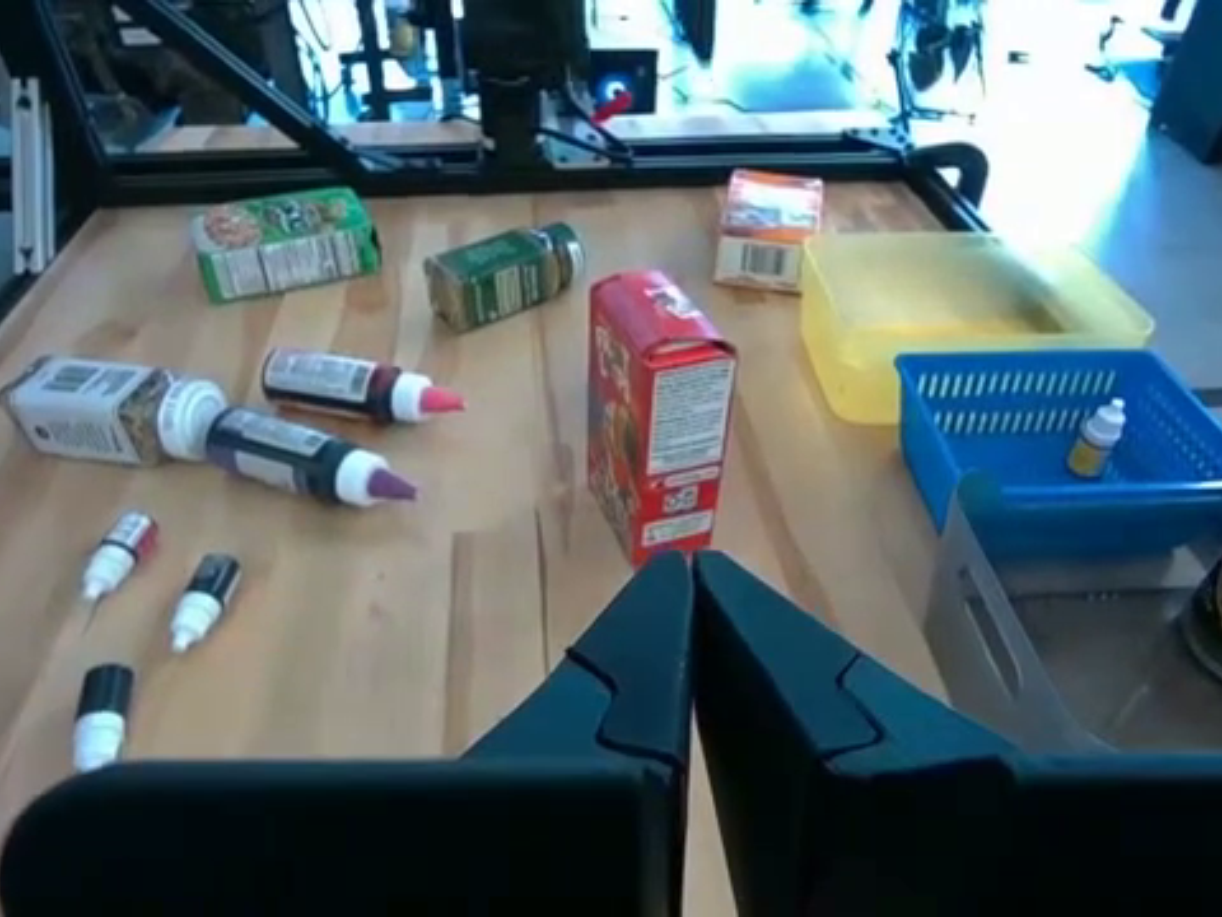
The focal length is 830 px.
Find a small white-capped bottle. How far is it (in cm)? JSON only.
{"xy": [1103, 429], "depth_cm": 44.0}
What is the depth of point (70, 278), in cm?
61.1
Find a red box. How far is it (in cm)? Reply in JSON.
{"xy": [663, 360], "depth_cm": 33.8}
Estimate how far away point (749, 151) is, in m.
0.788
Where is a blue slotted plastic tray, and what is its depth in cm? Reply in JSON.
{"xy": [996, 406], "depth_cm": 47.4}
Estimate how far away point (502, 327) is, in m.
0.574
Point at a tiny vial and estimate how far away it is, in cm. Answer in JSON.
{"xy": [215, 576], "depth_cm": 38.2}
